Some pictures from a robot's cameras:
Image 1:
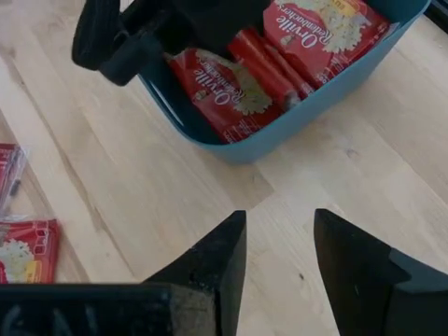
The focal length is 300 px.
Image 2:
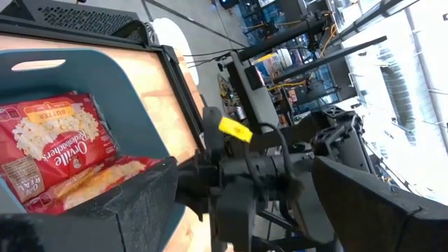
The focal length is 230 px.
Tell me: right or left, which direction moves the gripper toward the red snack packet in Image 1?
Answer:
Left.
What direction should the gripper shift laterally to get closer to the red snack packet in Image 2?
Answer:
Left.
